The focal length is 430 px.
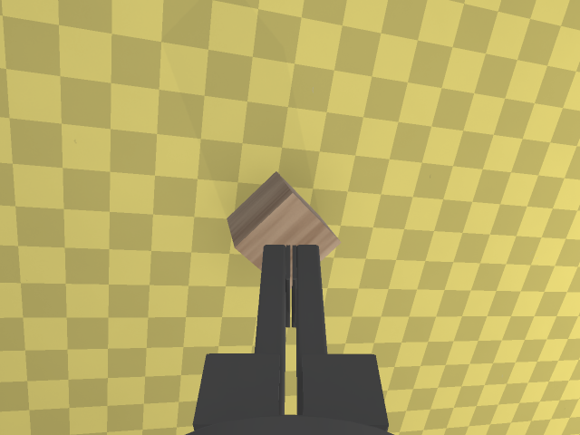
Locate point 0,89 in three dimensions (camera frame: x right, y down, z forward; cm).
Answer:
(-13.5, -6.0, 20.0)

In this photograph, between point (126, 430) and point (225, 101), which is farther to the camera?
point (126, 430)

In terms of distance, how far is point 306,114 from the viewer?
0.238 metres

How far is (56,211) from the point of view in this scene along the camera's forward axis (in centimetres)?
22.6

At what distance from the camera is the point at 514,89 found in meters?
0.262

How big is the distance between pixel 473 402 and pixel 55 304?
1.087ft

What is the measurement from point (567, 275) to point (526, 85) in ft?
0.526

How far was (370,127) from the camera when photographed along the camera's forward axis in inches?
9.83

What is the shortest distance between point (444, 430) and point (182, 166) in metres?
0.316

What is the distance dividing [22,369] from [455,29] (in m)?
0.320

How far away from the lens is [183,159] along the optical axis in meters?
0.232

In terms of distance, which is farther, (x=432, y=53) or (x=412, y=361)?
(x=412, y=361)

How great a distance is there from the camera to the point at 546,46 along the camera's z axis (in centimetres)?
25.7

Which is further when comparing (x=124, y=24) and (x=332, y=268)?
(x=332, y=268)

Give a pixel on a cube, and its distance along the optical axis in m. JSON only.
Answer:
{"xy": [277, 222], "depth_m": 0.214}

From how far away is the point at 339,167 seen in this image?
0.254m

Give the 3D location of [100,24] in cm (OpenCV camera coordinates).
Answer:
(-8.9, -9.0, 20.0)

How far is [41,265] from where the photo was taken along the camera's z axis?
0.770ft
